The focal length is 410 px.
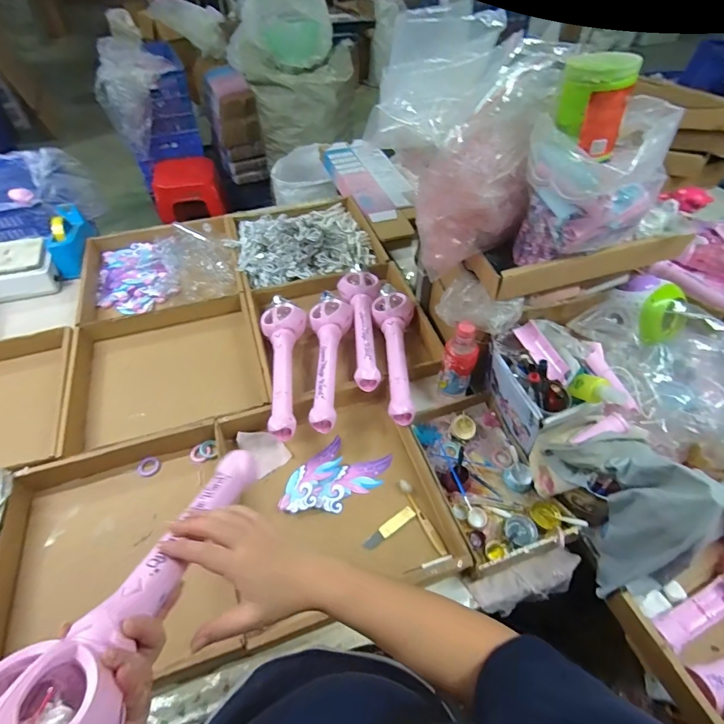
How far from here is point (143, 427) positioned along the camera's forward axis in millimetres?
840

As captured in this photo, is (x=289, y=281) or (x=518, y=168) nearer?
(x=518, y=168)

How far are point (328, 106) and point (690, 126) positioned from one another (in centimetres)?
135.5

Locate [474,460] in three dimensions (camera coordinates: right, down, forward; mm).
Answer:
(212, 187, 772)

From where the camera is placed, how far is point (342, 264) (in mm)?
1069

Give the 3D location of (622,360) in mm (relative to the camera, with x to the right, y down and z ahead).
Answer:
(462, -4, 723)

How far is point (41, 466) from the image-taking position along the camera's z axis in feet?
2.318

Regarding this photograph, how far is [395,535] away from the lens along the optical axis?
689 mm

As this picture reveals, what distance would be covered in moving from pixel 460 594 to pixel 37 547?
27.10 inches

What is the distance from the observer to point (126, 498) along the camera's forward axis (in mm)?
730

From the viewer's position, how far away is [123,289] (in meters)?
1.044

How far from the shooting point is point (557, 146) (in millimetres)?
523

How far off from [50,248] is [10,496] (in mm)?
672

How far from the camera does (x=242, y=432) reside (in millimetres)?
786

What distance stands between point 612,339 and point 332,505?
60.3cm

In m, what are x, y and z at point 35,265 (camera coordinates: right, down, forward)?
(-0.827, -0.245, 1.035)

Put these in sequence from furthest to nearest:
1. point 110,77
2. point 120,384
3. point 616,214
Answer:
point 110,77
point 120,384
point 616,214

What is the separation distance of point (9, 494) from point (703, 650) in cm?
109.8

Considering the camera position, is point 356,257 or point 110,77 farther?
point 110,77

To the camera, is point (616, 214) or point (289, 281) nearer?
point (616, 214)

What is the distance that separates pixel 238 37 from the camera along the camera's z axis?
1.919 m

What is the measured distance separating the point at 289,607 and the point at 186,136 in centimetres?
229.7

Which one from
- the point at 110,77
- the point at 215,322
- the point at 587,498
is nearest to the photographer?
the point at 587,498
